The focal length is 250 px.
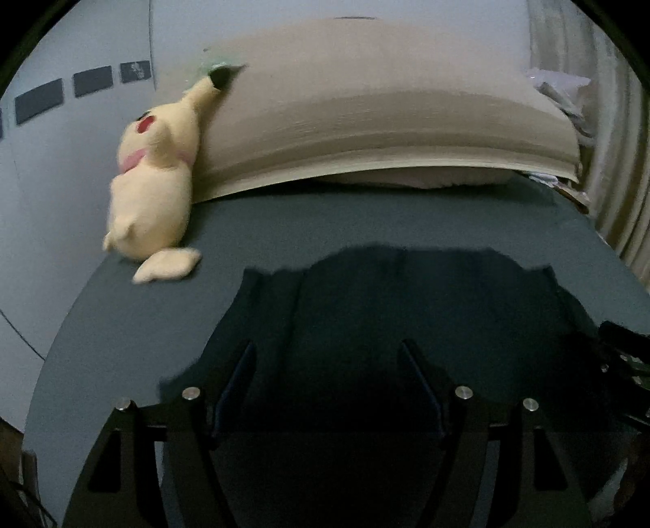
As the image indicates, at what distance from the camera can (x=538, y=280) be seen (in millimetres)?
272

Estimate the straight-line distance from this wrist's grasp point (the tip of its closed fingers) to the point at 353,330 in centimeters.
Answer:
10.2

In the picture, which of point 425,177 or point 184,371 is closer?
point 184,371

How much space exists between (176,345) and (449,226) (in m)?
0.47

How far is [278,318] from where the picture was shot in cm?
23.8

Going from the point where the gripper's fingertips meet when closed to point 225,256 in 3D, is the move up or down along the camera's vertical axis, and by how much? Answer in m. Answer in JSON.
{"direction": "up", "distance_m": 0.072}

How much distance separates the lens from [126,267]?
1.109 feet

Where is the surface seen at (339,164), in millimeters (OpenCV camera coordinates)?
(29, -230, 449)

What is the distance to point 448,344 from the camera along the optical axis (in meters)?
0.21

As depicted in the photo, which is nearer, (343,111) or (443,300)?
(443,300)

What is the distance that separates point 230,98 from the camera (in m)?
0.37

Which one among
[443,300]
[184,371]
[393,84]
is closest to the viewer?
[184,371]

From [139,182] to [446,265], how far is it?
456 millimetres

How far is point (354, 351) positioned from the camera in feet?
0.69

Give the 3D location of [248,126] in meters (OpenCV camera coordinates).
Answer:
(-0.144, -0.295, 0.391)

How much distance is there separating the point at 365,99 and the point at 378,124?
0.180 feet

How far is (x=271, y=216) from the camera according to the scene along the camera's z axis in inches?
16.90

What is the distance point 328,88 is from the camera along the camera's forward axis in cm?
36.2

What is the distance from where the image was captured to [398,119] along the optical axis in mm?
381

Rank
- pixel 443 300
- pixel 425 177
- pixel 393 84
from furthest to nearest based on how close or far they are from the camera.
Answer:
pixel 425 177
pixel 393 84
pixel 443 300

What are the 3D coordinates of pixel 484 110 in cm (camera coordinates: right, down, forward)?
(33.1, -35.6, 34.6)

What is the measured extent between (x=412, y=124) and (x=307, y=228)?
290 millimetres

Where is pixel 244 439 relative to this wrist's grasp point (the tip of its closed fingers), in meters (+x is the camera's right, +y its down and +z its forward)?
(-0.055, 0.075, 0.011)

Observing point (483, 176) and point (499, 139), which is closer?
point (499, 139)

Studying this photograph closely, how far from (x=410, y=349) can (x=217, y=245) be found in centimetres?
34.4

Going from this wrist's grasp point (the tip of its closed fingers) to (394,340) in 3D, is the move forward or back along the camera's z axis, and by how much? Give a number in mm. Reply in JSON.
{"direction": "forward", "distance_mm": 88}

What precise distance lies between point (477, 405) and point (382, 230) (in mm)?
356
